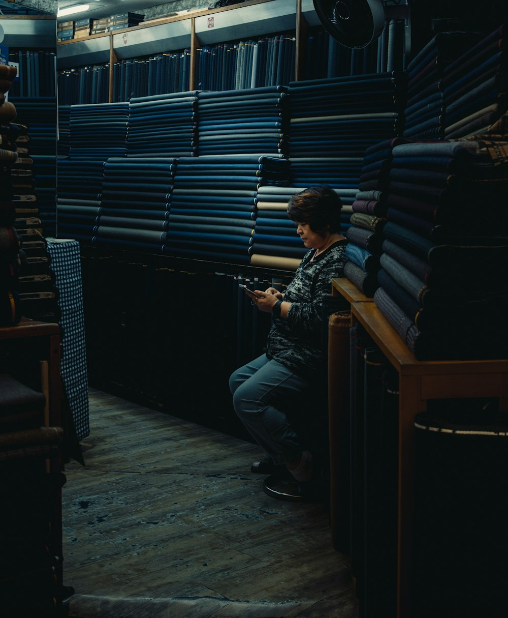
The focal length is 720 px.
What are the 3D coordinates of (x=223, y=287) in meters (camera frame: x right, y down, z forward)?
(-0.17, -0.12, 3.95)

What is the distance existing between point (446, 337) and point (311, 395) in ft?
5.95

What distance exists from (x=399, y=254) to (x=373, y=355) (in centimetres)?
25

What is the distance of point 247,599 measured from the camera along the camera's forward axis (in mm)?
2293

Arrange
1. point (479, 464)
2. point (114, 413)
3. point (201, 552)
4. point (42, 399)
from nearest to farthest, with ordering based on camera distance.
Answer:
point (479, 464) → point (42, 399) → point (201, 552) → point (114, 413)

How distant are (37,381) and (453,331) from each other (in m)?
1.23

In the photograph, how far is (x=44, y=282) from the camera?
2.70 meters

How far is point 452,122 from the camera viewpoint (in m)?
2.04

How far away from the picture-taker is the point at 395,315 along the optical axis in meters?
1.59

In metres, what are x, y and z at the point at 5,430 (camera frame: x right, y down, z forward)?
(-0.59, 0.29, 1.70)

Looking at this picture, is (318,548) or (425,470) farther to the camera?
(318,548)

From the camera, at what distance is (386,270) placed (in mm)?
1853

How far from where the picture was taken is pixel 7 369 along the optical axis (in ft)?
6.79

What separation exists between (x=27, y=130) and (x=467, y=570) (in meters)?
2.18

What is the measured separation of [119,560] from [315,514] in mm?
857

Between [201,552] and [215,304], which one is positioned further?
[215,304]

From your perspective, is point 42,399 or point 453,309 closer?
point 453,309

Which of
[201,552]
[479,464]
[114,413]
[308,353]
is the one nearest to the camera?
[479,464]

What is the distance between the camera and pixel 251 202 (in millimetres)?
3861

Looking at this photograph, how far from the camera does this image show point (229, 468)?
11.5 ft

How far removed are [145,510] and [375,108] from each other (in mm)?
2090

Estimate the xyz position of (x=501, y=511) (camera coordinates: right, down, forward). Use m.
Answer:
(0.44, 0.36, 1.27)

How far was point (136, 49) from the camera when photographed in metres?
4.81
